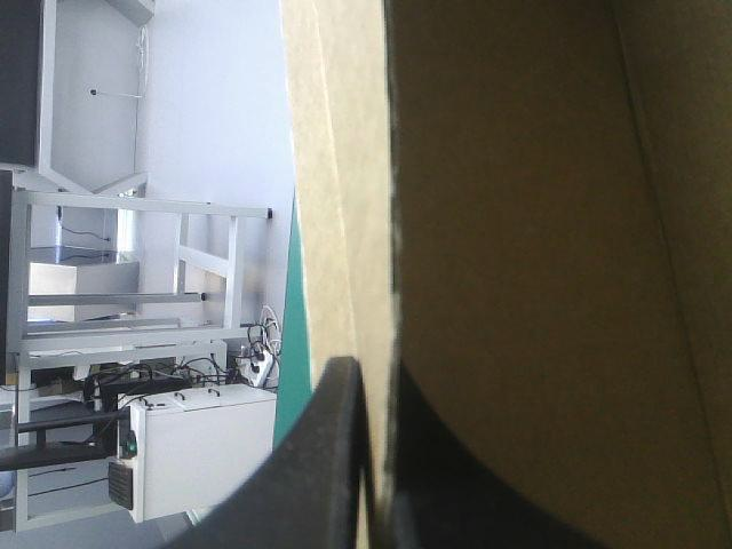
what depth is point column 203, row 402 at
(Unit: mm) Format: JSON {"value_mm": 2348}
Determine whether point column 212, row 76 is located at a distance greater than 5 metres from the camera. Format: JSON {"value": false}
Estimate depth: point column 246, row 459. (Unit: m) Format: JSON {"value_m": 2.339}
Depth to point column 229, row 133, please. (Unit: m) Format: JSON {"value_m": 2.921}
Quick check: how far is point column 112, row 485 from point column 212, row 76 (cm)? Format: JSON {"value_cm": 208.8}
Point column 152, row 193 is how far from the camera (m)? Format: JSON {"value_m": 3.878}
